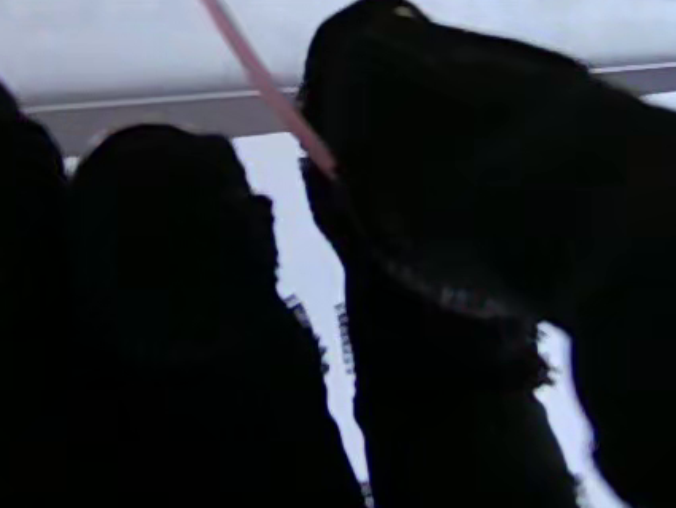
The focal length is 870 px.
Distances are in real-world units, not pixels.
direct distance the spot at (139, 19)–the spot at (637, 303)	42.6 centimeters
camera-to-spot at (139, 19) distance	45.0 centimeters
Distance (the spot at (167, 174), the spot at (648, 39))	77.5 centimeters
far object the spot at (648, 39) vs the spot at (167, 174)	the spot at (648, 39)
the spot at (637, 303) camera range	6.6 centimeters
